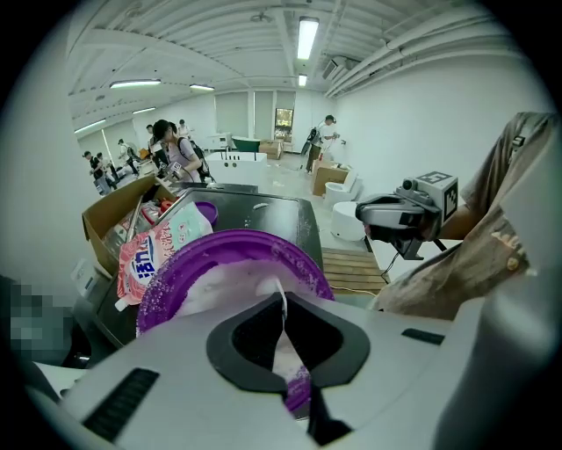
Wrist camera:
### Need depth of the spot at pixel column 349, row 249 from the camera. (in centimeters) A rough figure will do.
171 cm.

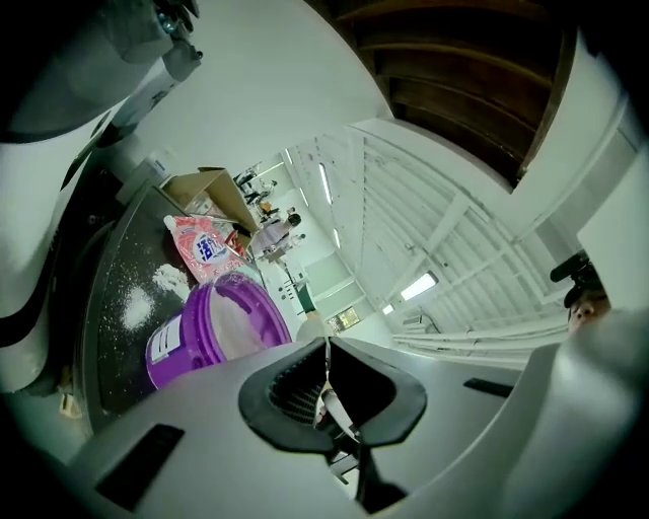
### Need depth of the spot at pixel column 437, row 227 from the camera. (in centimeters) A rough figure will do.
174 cm.

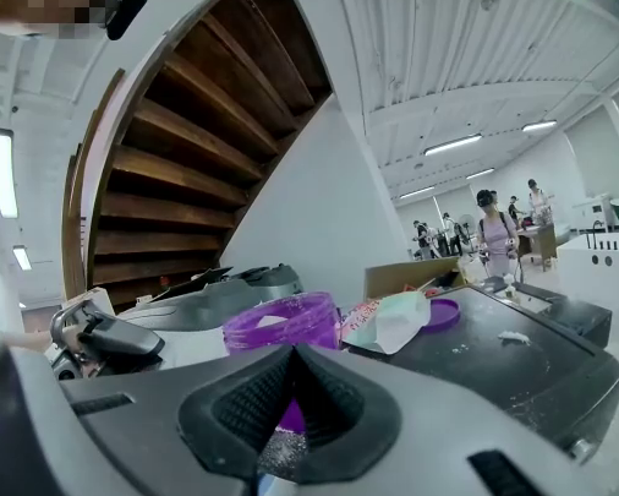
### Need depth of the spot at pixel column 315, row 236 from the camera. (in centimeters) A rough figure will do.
160 cm.

